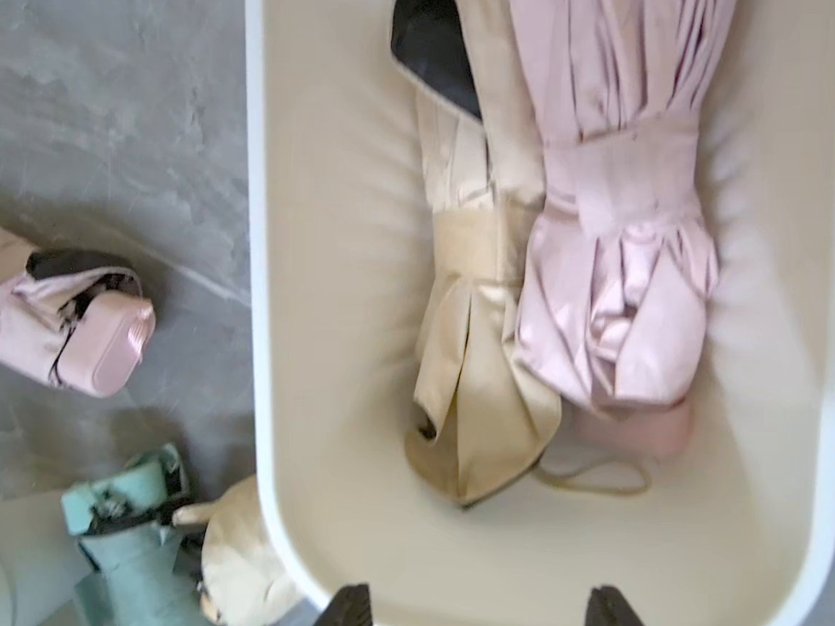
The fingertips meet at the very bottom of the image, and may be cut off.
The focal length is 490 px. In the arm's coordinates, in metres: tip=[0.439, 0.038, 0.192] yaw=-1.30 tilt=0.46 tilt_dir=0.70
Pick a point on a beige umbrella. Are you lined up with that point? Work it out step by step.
Beige umbrella: pixel (489, 410)
Where the gripper would land: (524, 459)
Offset right in the picture ≈ -0.015 m
Offset up in the picture ≈ 0.018 m
Picture right, in the arm's axes = (cos(yaw), sin(yaw)) = (cos(-1.30), sin(-1.30)) = (0.267, -0.964)
Picture up, in the arm's axes = (-sin(yaw), cos(yaw)) = (0.964, 0.267)
Move = offset right × picture right + offset up × picture up = -0.015 × (0.267, -0.964) + 0.018 × (0.964, 0.267) = (0.013, 0.019) m
New position = tip + move = (0.439, 0.038) + (0.013, 0.019) = (0.452, 0.057) m
Length of the move = √(0.013² + 0.019²) = 0.023 m
Lined up (within 0.02 m)? 0.023 ≥ 0.02, so no
